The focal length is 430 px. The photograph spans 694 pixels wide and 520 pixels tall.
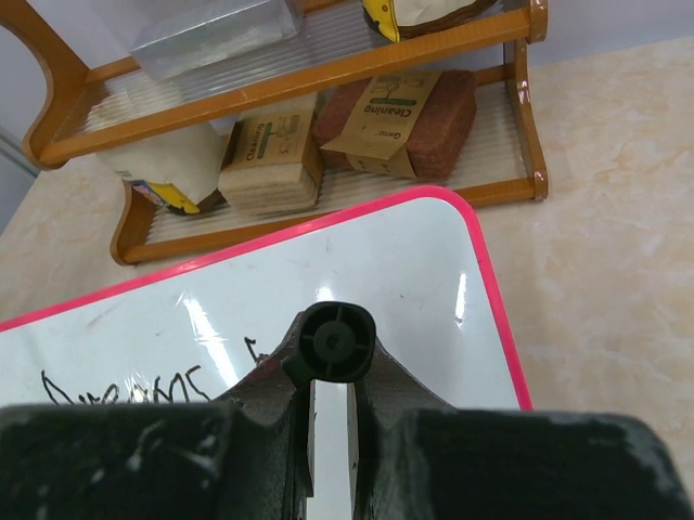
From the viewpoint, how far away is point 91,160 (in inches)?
28.11

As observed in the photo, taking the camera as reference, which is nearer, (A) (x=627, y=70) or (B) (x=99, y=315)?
(B) (x=99, y=315)

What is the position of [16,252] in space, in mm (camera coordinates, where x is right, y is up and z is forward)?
(-510, 16, 647)

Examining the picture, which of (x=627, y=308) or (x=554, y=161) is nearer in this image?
(x=627, y=308)

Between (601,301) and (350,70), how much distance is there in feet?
0.89

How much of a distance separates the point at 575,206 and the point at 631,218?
45mm

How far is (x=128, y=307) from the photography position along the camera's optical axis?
0.25m

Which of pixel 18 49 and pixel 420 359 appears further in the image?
pixel 18 49

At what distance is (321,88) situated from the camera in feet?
1.14

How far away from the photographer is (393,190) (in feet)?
1.49

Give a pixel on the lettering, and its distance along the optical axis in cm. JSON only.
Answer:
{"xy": [135, 391], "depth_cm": 25.4}

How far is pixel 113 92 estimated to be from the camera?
472 mm

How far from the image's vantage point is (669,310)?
12.51 inches

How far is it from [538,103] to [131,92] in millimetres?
444

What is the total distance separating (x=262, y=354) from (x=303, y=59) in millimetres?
273

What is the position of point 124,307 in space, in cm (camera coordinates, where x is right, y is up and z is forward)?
(-13.4, -2.6, 25.4)

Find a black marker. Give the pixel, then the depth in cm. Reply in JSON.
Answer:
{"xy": [336, 342], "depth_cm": 8.7}

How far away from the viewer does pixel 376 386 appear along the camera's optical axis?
8.6 cm

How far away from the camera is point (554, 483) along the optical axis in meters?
0.03
